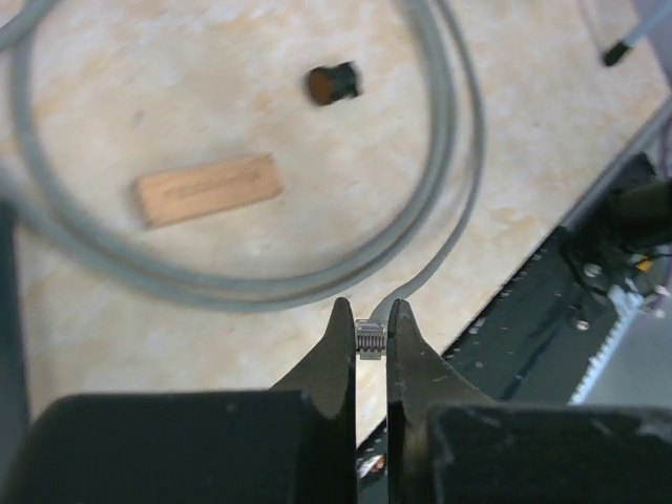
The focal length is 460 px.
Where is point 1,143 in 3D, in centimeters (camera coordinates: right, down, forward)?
(-15.6, -5.1, 22.5)

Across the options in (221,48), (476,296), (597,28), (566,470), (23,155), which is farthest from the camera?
(597,28)

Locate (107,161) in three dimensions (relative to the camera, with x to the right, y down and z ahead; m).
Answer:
(-0.117, -0.047, 0.244)

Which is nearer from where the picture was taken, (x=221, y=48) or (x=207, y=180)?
(x=207, y=180)

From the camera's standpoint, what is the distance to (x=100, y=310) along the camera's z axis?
233 mm

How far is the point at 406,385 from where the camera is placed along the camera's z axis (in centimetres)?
7.9

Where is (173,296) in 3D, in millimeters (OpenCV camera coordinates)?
(-85, 24, 248)

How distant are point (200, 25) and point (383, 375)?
9.62 inches

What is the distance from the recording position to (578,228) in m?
0.405

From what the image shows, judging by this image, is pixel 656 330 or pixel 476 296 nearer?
pixel 476 296

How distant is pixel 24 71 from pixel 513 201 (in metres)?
0.340

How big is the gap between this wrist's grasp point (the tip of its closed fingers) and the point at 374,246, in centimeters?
16.2

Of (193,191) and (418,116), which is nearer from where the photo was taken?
(193,191)

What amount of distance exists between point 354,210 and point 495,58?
0.214m

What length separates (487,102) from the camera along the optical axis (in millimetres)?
381

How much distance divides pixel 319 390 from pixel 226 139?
22.3 centimetres

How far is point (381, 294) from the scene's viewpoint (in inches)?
12.07

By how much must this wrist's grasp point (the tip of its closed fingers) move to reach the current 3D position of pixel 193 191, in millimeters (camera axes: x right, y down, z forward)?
(-88, -51, 98)

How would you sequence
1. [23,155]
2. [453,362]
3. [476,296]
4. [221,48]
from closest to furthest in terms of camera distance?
[23,155] < [221,48] < [453,362] < [476,296]

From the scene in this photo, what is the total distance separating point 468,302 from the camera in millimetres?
341

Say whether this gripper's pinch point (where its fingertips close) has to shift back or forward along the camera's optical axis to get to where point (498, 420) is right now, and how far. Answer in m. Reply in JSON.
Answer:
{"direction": "back", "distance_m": 0.116}

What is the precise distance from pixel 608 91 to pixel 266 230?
0.428 meters

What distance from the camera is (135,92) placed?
0.255 meters

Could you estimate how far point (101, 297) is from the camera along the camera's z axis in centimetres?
23.4

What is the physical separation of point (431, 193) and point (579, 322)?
0.620ft

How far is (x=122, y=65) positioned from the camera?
253 millimetres

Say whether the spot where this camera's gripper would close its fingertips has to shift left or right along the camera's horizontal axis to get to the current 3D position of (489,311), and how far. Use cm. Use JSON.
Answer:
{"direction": "right", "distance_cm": 10.8}
